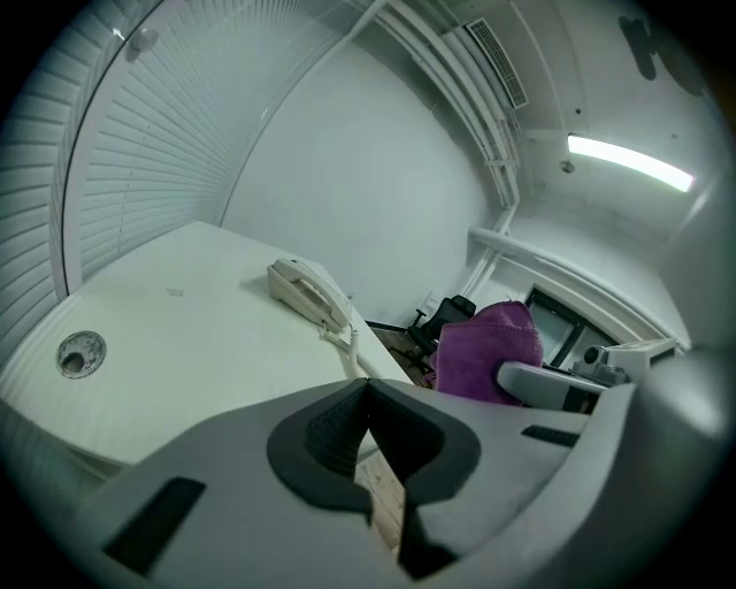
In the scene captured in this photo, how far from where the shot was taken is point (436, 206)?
1.844 metres

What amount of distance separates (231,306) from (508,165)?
2783mm

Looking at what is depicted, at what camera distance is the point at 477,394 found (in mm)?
124

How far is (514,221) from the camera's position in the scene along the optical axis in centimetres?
207.4

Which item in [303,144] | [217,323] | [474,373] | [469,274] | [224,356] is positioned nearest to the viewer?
[474,373]

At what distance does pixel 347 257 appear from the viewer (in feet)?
5.498

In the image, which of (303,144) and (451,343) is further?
(303,144)

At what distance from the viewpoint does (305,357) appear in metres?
0.269

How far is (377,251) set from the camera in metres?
1.798

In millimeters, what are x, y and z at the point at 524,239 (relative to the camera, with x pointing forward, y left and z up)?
(1950, -2261, 790)

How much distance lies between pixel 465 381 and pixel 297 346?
256 millimetres

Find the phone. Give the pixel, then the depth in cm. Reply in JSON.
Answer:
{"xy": [306, 295], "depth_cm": 35.7}

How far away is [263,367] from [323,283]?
0.206 m

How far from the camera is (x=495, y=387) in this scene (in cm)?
11.7

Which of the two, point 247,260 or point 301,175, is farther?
point 301,175

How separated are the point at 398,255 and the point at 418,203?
0.627 meters

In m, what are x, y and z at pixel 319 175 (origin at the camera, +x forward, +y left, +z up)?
(1.164, 0.383, 0.922)

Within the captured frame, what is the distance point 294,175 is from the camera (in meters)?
1.076
